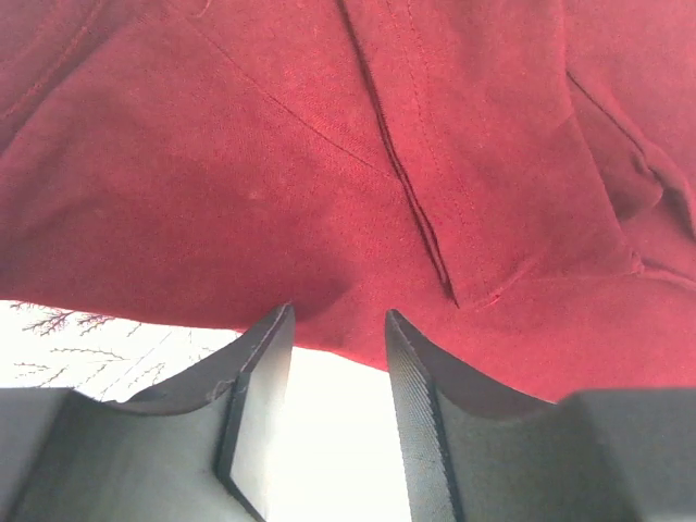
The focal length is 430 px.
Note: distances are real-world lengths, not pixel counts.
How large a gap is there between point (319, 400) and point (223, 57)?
15.5 centimetres

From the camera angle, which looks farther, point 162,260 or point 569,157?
point 569,157

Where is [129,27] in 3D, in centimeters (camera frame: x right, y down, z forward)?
(-5.9, -6.7, 11.9)

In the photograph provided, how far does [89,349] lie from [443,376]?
0.14 metres

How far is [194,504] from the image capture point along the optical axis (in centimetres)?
6.2

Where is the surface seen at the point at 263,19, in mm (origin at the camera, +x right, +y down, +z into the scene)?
(-23, -74, 128)

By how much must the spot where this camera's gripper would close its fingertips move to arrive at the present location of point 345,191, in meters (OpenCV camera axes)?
(0.004, -0.046, 0.016)

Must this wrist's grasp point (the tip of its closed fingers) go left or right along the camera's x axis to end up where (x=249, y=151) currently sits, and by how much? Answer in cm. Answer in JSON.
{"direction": "left", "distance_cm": 3.0}

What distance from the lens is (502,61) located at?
0.16 meters

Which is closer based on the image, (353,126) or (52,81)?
(52,81)

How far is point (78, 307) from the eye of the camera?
0.15 m

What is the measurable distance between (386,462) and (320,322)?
122 mm

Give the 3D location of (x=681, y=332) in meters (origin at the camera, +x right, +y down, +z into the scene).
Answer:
(0.238, 0.047, 0.293)

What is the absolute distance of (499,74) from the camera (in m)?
0.16

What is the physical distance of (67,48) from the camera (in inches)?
4.63

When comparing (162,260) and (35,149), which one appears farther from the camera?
(162,260)

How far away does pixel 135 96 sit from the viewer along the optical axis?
130 millimetres

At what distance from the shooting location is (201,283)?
0.16 metres

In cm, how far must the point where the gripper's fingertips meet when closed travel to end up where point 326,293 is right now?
2.8

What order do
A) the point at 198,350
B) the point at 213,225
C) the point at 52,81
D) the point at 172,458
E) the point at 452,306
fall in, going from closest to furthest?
the point at 172,458, the point at 52,81, the point at 213,225, the point at 198,350, the point at 452,306

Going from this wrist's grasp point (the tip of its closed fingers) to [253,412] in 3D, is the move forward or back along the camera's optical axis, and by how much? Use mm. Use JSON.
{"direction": "back", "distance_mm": 61}

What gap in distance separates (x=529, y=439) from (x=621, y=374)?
0.998 ft

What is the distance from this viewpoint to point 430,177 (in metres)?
0.17

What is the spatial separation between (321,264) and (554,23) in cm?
12.4

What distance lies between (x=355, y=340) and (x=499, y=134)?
0.351 feet

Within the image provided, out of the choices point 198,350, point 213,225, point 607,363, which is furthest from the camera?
point 607,363

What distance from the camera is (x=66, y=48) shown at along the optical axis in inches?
4.62
